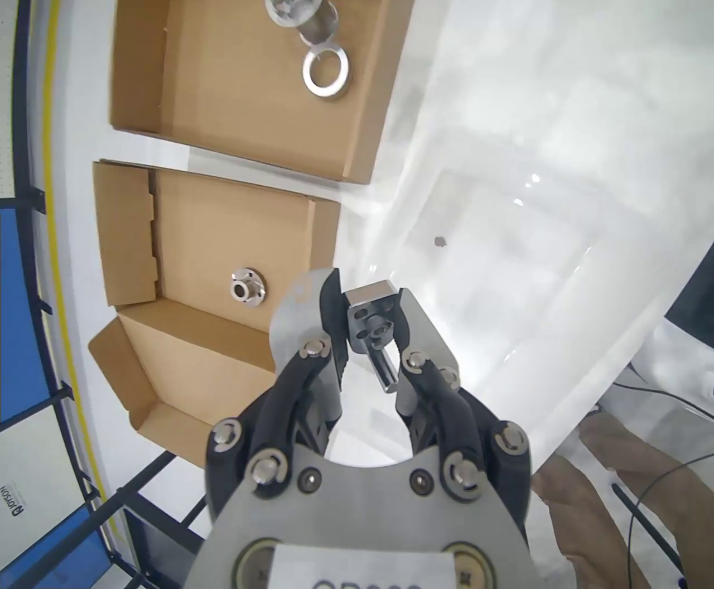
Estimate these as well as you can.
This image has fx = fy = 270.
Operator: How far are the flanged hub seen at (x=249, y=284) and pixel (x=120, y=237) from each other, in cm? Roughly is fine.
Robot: My estimate is 18 centimetres.
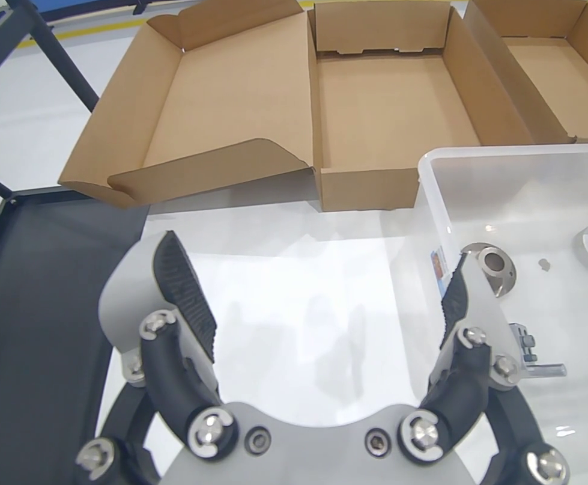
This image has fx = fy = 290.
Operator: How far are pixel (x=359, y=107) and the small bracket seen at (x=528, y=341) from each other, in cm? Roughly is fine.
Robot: My estimate is 32 centimetres.
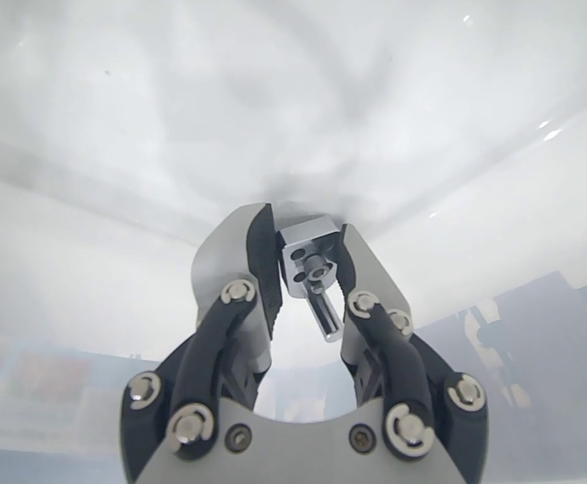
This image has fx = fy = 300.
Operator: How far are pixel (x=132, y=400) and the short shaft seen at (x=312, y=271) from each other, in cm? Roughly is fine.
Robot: My estimate is 9 centimetres.
